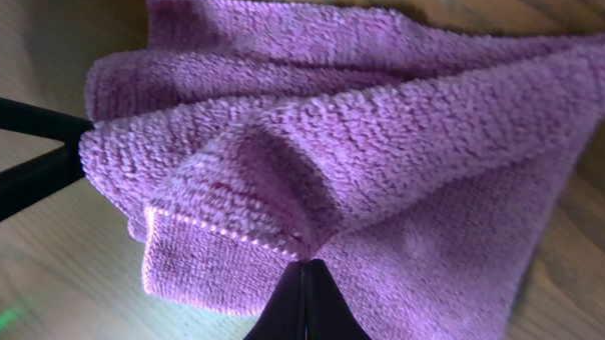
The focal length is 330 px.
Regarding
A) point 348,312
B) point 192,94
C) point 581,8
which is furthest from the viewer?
point 192,94

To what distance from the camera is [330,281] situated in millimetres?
78

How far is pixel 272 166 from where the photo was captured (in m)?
0.11

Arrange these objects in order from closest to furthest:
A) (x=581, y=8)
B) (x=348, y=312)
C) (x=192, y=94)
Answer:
(x=348, y=312), (x=581, y=8), (x=192, y=94)

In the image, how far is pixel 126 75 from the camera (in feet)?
0.42

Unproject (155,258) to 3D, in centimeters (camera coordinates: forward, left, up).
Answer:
(12.3, 5.6, -3.4)

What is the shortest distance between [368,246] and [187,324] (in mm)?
129

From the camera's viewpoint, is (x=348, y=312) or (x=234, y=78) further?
(x=234, y=78)

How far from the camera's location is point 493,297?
0.13 meters

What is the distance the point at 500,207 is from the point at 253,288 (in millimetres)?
98

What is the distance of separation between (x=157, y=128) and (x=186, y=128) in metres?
0.01

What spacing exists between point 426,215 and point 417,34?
67 millimetres

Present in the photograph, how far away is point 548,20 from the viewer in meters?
0.10

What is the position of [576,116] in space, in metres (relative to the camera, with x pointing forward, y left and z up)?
(0.099, -0.084, 0.016)

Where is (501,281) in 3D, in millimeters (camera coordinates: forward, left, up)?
(127, -78, -44)

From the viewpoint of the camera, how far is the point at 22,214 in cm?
21.4

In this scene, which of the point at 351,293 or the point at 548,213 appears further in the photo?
the point at 351,293

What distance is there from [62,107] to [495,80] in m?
0.20

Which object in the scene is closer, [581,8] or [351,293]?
[581,8]

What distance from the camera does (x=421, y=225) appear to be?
0.13 meters

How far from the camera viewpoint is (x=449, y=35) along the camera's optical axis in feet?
0.36

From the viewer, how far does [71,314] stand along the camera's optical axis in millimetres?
230
